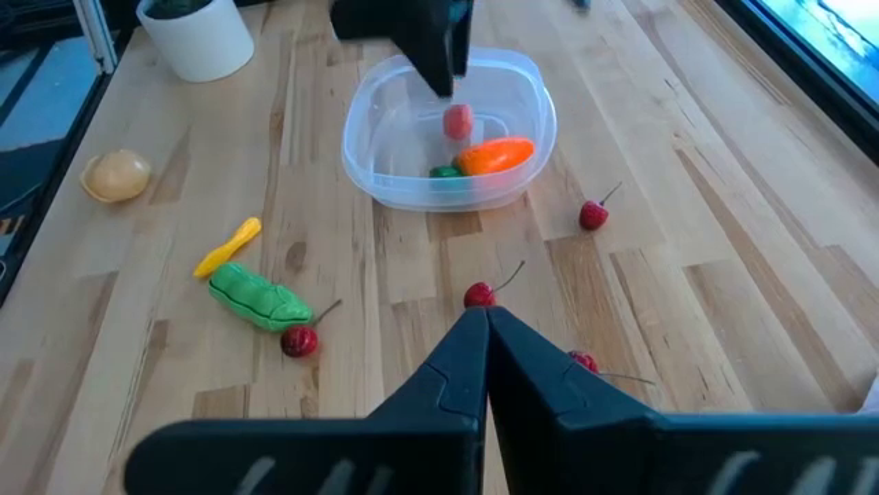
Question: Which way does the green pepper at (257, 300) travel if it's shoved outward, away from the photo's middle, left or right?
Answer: left

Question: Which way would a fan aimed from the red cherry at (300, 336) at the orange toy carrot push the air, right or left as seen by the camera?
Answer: right

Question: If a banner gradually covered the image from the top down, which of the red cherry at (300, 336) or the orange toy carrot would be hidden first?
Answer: the orange toy carrot

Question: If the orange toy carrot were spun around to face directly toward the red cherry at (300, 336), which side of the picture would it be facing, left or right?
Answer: left

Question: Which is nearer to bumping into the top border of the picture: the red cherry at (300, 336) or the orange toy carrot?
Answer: the orange toy carrot

